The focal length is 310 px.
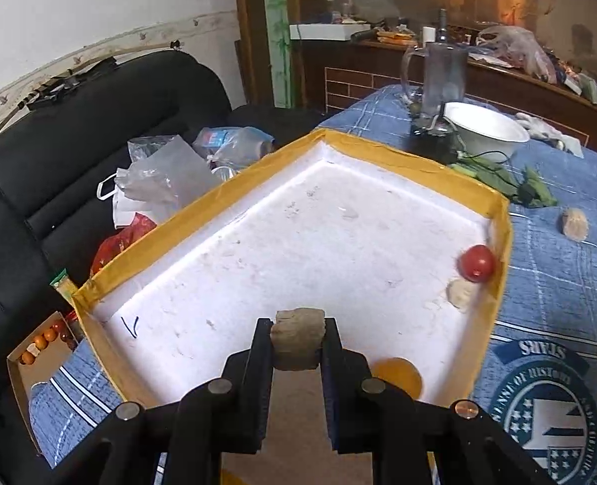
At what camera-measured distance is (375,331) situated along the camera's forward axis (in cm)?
20.2

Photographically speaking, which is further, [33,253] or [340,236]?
[33,253]

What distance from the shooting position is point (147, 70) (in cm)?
80.7

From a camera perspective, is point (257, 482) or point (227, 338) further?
point (227, 338)

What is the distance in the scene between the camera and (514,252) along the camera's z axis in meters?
0.253

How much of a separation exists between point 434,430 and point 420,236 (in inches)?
9.00

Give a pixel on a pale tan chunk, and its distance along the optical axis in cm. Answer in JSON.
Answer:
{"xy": [298, 344], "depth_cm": 10.3}

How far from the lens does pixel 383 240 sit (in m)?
0.266

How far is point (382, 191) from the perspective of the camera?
319 millimetres

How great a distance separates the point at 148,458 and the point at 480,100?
103.9cm

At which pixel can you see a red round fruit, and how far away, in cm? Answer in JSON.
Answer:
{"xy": [477, 262], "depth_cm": 21.7}

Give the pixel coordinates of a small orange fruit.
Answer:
(399, 377)

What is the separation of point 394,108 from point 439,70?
0.372ft

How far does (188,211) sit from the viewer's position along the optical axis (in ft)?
0.776

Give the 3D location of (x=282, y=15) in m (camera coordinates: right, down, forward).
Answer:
(-0.067, -0.970, 1.060)

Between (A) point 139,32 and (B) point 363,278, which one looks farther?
(A) point 139,32

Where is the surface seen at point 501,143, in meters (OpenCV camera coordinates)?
(0.270, -0.132, 0.330)

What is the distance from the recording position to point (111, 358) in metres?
0.158

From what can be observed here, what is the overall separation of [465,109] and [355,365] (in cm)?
49.8

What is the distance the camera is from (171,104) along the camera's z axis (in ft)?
2.969
